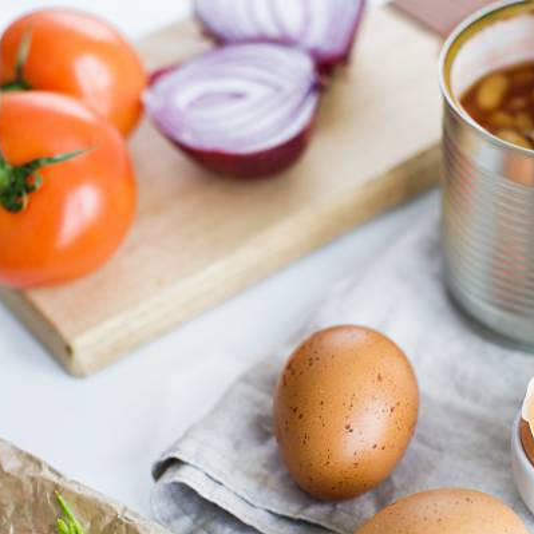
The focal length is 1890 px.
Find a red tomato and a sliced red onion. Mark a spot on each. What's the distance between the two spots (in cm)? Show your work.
Red tomato: pixel (48, 209), depth ≈ 63.1 cm
Sliced red onion: pixel (238, 107), depth ≈ 68.5 cm
Difference across the image ≈ 7.3 cm
Depth difference = 68.5 - 63.1 = 5.4 cm
Straight-line distance = √(difference across the image² + depth difference²) = √(7.3² + 5.4²) = 9.1 cm
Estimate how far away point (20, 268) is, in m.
0.639
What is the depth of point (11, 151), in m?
0.630
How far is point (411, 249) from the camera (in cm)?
66.9
